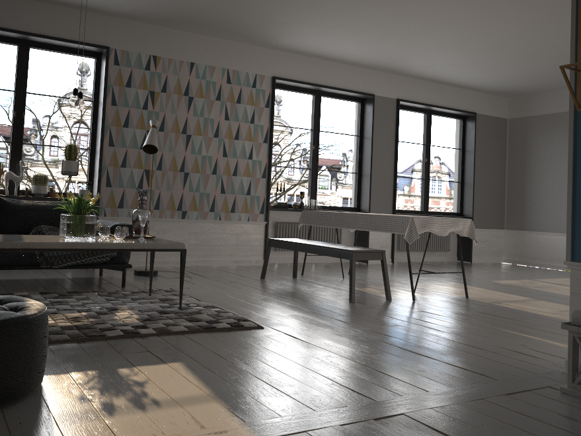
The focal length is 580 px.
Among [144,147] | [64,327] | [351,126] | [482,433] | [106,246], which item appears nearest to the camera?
[482,433]

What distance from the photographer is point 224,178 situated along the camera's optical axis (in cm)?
774

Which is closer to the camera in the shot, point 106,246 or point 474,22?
point 106,246

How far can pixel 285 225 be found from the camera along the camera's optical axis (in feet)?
28.0

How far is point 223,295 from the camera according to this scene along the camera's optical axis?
17.3 feet

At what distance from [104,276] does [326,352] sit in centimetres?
345

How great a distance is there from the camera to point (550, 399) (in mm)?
2741

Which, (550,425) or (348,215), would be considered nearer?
(550,425)

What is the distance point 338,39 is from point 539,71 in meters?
3.29

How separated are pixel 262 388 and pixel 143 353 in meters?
0.82

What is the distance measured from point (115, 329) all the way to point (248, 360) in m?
0.96

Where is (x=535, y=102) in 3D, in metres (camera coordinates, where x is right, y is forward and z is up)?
(4.30, 10.23, 2.03)

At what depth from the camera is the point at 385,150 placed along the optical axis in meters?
9.19

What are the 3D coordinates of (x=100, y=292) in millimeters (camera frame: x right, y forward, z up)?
(-1617, 5001, -626)

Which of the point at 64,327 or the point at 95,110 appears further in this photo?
the point at 95,110

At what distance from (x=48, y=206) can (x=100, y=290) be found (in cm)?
104

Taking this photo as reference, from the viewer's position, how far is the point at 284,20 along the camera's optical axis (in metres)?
6.71

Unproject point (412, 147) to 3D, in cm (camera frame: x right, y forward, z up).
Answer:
(1064, 5104, 620)

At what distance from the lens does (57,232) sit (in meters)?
5.31

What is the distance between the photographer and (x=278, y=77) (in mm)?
8083

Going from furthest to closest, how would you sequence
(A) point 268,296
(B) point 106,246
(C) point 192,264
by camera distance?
(C) point 192,264 > (A) point 268,296 > (B) point 106,246

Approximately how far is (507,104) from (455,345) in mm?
8064

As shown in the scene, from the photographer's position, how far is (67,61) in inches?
1403
